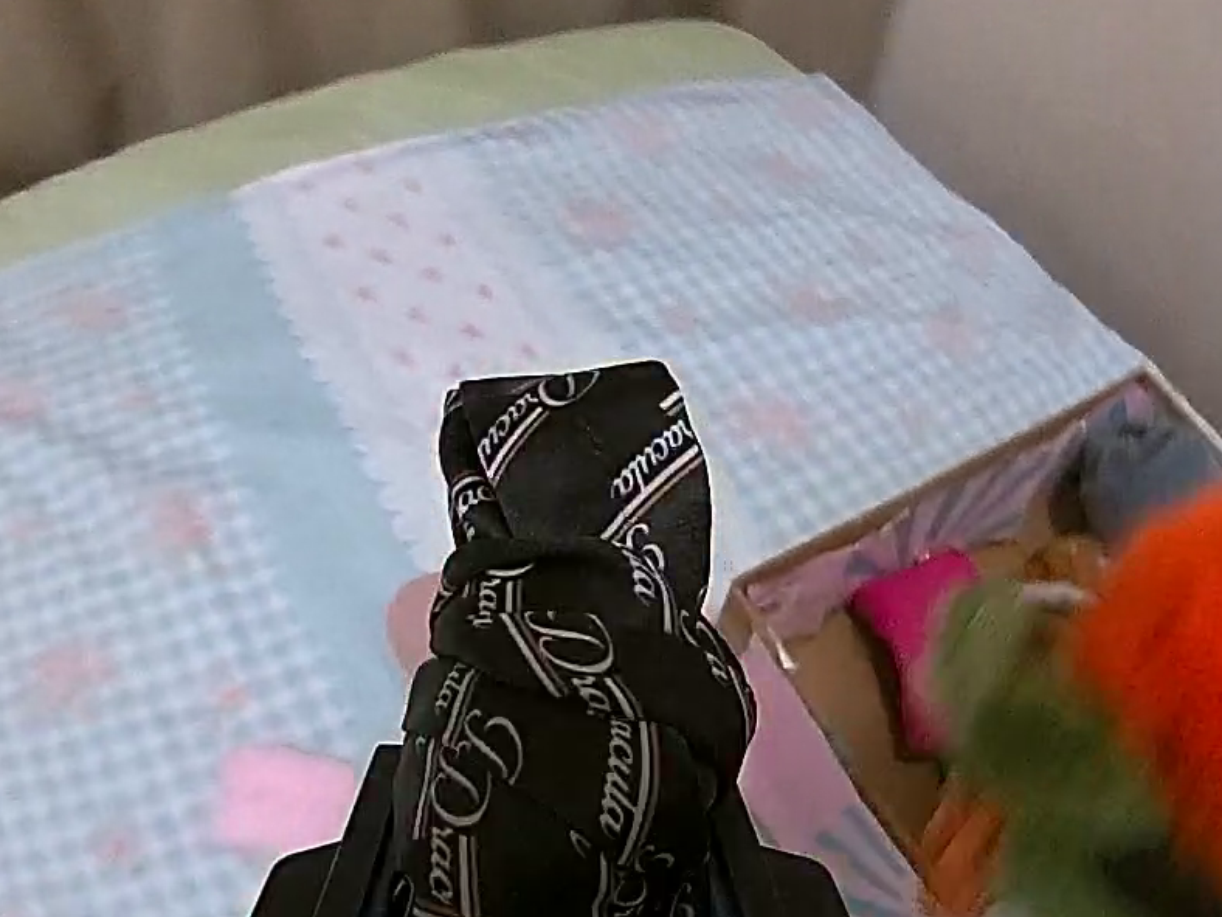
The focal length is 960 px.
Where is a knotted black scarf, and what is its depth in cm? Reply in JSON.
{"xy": [573, 709], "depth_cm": 9.6}
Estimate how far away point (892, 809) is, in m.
0.419
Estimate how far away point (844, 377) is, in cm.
58.3
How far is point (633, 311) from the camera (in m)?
0.607
